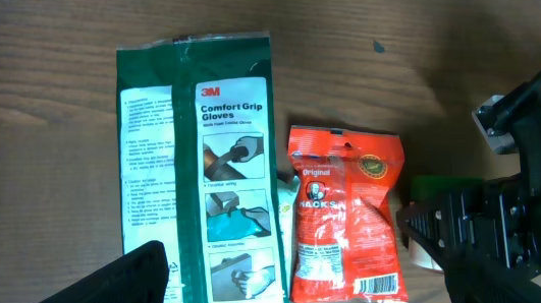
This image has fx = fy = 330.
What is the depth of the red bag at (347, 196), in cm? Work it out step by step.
Actual size ≈ 15.4 cm
Edge pixels: (346, 130), (350, 299)
Size in pixels = √((350 - 346)² + (299 - 130)²) = 169 px
Depth = focal length × actual size / size in pixels = 330 × 15.4 / 169 = 30.1 cm
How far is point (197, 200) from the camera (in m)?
0.267
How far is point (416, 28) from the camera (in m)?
0.363
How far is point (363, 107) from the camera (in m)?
0.342
